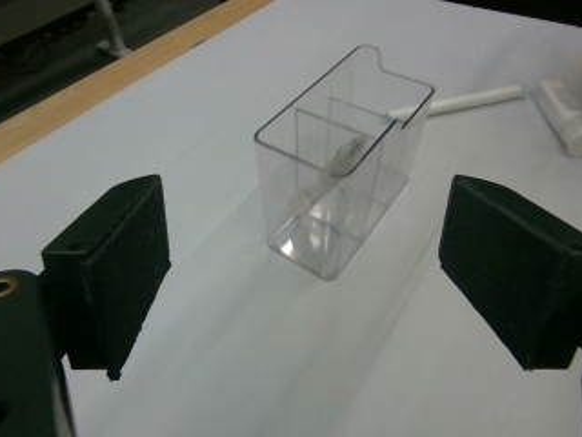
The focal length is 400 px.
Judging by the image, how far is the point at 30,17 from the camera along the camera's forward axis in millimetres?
1486

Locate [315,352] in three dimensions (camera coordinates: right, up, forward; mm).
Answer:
(15, -83, 247)

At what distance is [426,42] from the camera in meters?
0.491

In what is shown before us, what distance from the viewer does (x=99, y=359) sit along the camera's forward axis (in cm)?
7.5

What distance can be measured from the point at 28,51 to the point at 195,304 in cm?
206.4

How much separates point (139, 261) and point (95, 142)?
0.350 metres

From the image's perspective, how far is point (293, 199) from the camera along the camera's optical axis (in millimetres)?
237

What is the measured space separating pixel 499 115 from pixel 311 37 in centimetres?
25.2

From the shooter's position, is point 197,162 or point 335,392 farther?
point 197,162

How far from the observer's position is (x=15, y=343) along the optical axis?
55 mm

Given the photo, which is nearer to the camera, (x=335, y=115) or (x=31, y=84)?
(x=335, y=115)

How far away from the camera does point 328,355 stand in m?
0.245

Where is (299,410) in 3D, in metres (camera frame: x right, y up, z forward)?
(0.004, -0.110, 0.225)

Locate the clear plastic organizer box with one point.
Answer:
(341, 173)

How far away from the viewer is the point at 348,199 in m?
0.219

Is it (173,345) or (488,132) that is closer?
(173,345)

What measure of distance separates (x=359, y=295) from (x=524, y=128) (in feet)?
0.808

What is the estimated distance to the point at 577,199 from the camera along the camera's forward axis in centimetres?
32.1
